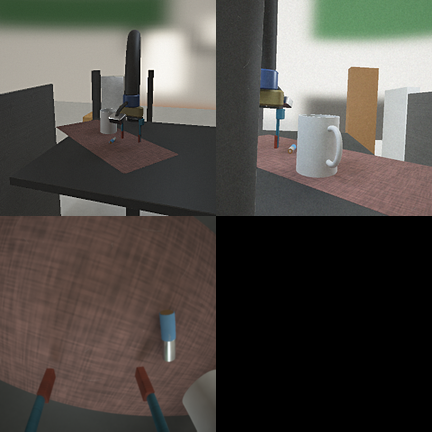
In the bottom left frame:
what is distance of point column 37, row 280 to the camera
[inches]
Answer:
Maybe 4.2 in.
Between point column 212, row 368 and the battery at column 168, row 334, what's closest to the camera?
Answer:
The nearer one is the battery at column 168, row 334.
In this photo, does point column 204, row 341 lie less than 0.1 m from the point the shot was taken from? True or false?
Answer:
False
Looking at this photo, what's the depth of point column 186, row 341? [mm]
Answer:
Looks like 140 mm.
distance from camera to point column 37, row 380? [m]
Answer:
Estimated at 0.144 m.
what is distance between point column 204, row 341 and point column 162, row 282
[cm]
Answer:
They're about 9.5 cm apart.
